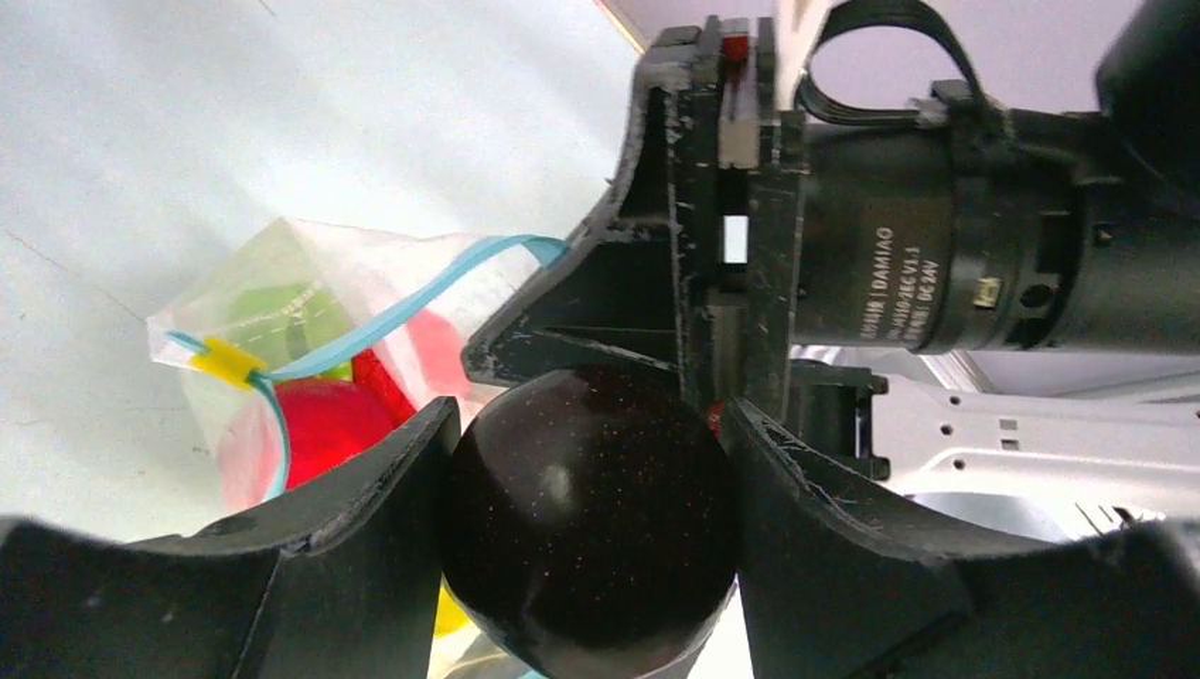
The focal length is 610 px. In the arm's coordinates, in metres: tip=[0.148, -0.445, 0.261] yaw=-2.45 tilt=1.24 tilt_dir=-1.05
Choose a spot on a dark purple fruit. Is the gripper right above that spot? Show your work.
Dark purple fruit: at (589, 512)
Going straight down, the gripper lands at: (597, 418)
Offset right in the image ≈ -0.018 m
Offset up in the image ≈ -0.024 m
Image right, in the arm's axes = (cos(yaw), sin(yaw)) = (cos(-2.45), sin(-2.45)) = (-0.770, -0.638)
Image up, in the arm's axes = (-sin(yaw), cos(yaw)) = (0.638, -0.770)
Move = offset right × image right + offset up × image up = -0.018 × (-0.770, -0.638) + (-0.024) × (0.638, -0.770) = (-0.001, 0.030) m
New position = tip + move = (0.148, -0.445) + (-0.001, 0.030) = (0.147, -0.415) m
Length of the move = √((-0.001)² + 0.030²) = 0.030 m
Lined up (within 0.02 m)? 0.030 ≥ 0.02, so no
